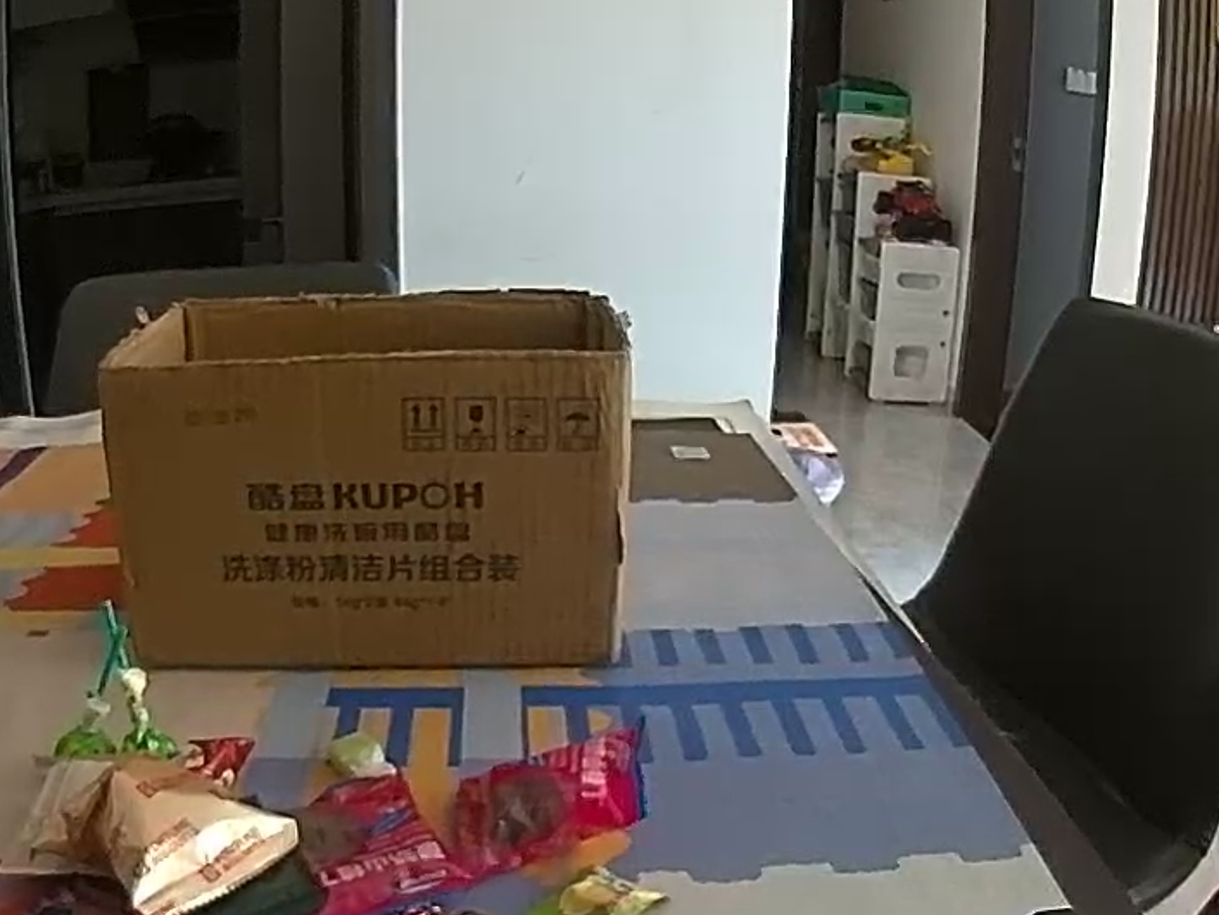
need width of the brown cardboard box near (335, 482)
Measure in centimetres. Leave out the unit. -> 22.9
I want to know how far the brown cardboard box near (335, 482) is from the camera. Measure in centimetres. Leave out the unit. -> 44.9
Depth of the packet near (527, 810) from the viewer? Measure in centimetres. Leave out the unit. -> 36.9
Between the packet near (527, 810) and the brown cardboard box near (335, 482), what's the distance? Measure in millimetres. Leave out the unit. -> 171
